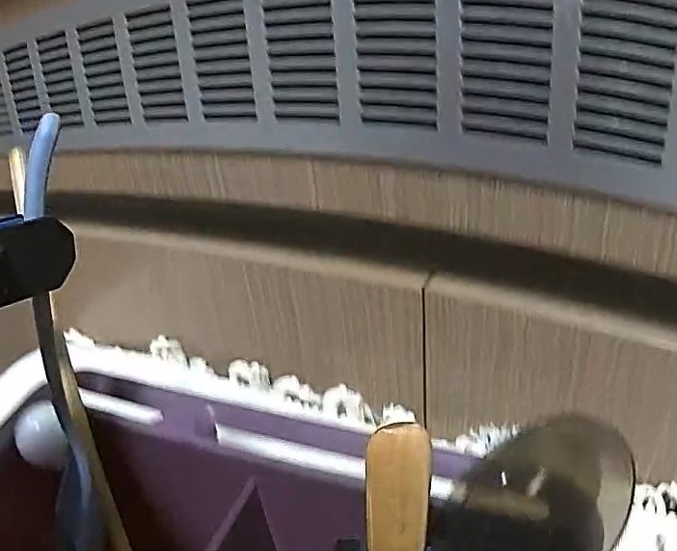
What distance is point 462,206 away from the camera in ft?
0.687

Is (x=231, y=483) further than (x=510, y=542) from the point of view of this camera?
Yes

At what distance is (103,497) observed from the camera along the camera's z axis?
6.62 inches

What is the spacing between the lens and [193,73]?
9.32 inches

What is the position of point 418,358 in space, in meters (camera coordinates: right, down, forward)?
(0.035, 0.036, 0.259)

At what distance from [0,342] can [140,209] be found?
0.276m

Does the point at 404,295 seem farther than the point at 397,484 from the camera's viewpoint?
Yes

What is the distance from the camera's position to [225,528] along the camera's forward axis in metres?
0.146

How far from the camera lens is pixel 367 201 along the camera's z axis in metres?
0.229

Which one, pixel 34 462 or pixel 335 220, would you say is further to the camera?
pixel 335 220

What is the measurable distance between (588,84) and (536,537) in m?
0.133

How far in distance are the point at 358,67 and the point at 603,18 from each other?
8.5 cm

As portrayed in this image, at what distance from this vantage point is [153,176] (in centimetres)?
27.9

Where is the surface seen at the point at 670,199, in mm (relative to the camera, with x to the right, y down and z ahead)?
(103, -29, 167)

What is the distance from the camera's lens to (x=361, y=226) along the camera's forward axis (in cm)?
25.0

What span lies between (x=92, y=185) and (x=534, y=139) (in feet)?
0.762

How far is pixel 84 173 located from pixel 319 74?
0.534 feet

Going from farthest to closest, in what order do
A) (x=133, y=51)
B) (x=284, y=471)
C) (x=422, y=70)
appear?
1. (x=133, y=51)
2. (x=422, y=70)
3. (x=284, y=471)

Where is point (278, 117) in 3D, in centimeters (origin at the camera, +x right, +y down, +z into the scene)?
(-2.4, -6.3, 23.0)

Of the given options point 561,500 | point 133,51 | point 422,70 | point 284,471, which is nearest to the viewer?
point 561,500

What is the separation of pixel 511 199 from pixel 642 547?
153 millimetres

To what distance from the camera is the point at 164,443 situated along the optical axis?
0.168 metres

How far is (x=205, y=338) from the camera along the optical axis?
327 millimetres
